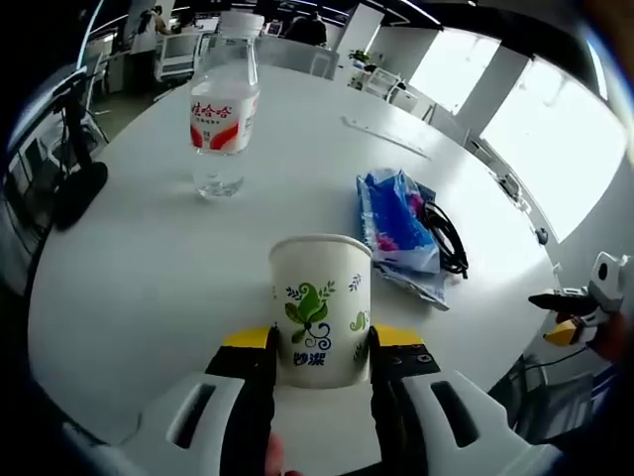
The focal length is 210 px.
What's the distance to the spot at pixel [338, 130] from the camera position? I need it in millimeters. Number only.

393

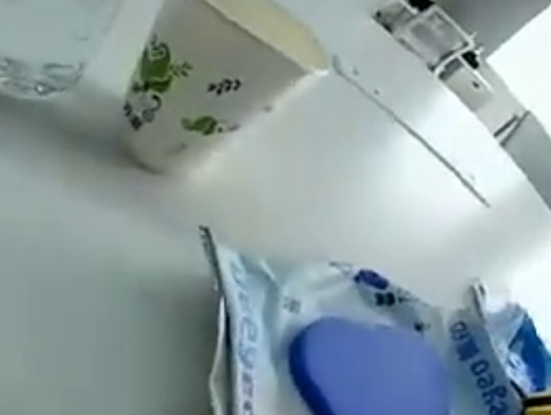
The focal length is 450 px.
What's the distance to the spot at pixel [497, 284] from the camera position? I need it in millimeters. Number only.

408

